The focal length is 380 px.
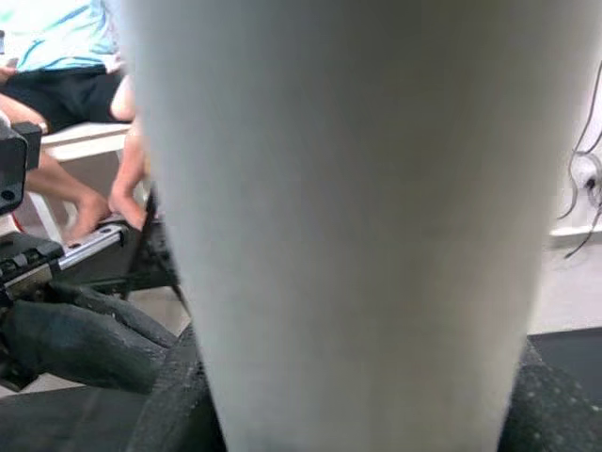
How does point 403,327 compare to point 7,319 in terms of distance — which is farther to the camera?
point 7,319

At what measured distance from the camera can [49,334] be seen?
0.151 metres

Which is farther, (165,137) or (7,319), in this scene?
(7,319)

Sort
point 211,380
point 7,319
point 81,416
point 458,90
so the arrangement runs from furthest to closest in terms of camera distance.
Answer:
point 81,416 → point 7,319 → point 211,380 → point 458,90

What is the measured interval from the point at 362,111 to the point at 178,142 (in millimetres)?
22

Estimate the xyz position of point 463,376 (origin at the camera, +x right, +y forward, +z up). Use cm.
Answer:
(2.4, 5.6, -2.3)

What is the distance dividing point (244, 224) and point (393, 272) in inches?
0.76

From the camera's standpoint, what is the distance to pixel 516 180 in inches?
1.72

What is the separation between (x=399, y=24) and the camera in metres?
0.036

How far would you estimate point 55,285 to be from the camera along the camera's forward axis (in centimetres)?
16.3

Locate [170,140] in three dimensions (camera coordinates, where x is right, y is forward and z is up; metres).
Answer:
(-0.016, 0.046, 0.010)

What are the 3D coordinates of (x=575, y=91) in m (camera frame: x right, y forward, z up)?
(0.031, 0.043, 0.015)

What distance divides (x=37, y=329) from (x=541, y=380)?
0.170 m

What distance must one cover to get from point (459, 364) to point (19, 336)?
168mm

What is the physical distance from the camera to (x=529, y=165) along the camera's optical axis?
0.143 feet

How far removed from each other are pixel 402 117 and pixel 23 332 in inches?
6.82

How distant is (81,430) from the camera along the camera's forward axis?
20.0 centimetres

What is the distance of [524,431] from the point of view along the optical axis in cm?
6.1

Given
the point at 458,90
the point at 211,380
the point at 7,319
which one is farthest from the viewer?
the point at 7,319

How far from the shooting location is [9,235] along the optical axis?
0.171 meters

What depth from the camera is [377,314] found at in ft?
0.163

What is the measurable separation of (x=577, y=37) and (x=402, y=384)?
4.8cm

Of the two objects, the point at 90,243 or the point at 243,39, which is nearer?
the point at 243,39
